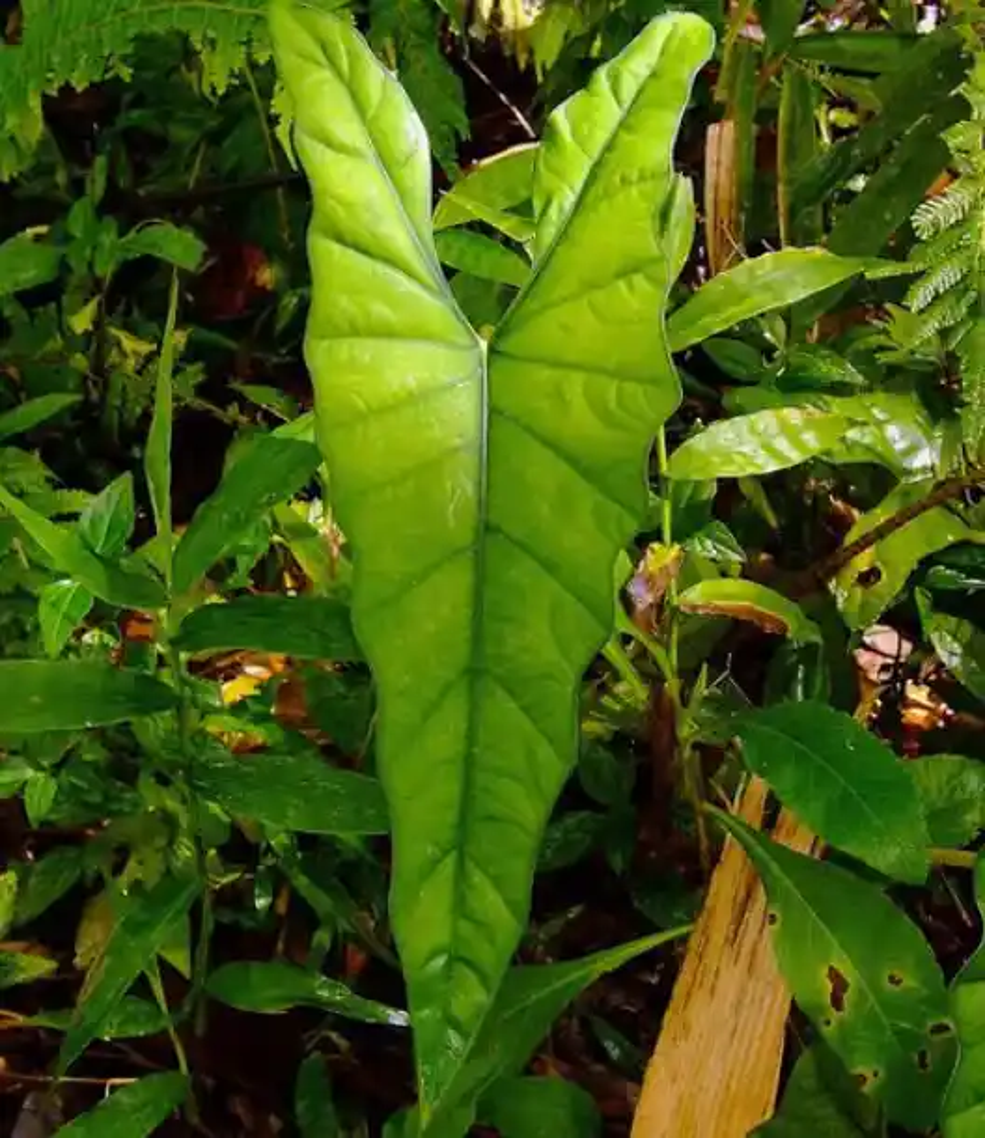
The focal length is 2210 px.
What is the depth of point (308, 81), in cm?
61.2
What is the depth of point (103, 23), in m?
0.918
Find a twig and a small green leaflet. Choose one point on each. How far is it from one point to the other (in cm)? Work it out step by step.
Twig: at (890, 527), depth ≈ 82.3 cm
Small green leaflet: at (860, 976), depth ≈ 70.5 cm
Difference across the image ≈ 14.9 cm
Depth difference = 82.3 - 70.5 = 11.8 cm
Straight-line distance = √(difference across the image² + depth difference²) = √(14.9² + 11.8²) = 19.0 cm
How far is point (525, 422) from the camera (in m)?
0.594
